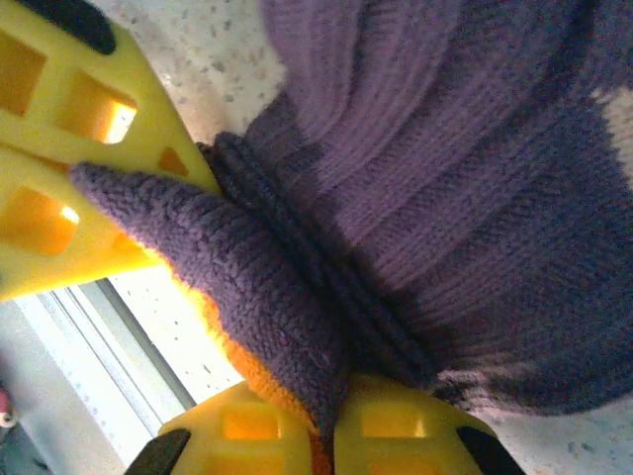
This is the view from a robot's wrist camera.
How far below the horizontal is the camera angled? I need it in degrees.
48
